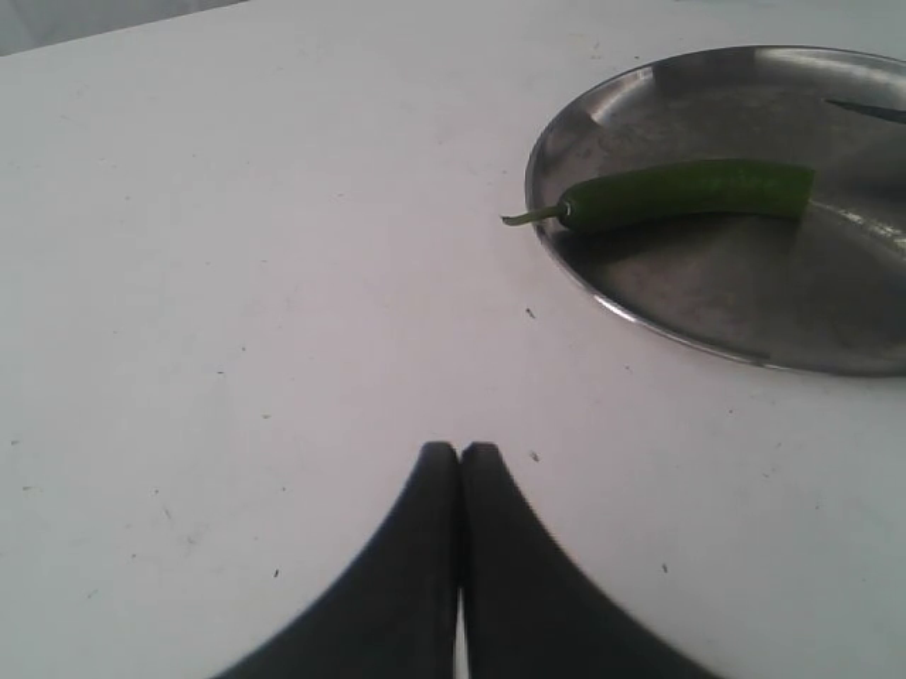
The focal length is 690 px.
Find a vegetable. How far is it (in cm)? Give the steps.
Pixel: (750, 187)
Endpoints: (557, 203), (811, 185)
Size in the image = sqrt((811 - 557)^2 + (203 - 185)^2) = 255 px
True size ≈ 11.9 cm
Depth = focal length * true size / size in the image = 690 * 11.9 / 255 = 32.2 cm
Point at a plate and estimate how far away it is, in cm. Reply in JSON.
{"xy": [762, 290], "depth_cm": 31.6}
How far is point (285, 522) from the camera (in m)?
0.26
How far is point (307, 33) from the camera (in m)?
0.60
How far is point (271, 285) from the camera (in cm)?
35.6
